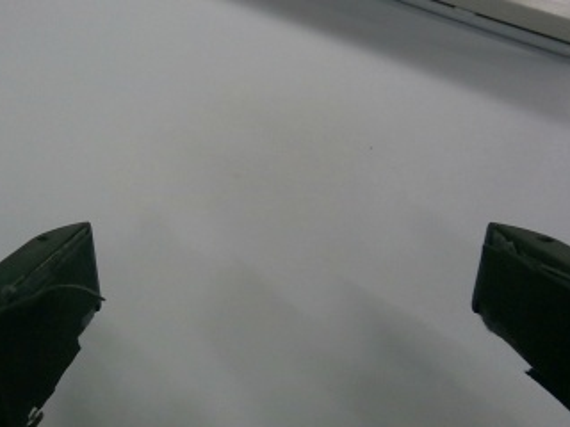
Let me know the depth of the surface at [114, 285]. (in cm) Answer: Around 13 cm
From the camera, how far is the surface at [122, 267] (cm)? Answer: Around 13 cm
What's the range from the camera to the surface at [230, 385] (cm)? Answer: Around 12 cm
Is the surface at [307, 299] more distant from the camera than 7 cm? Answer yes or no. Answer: Yes
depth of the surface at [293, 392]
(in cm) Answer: Around 12 cm
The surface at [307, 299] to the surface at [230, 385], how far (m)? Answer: Around 0.04 m
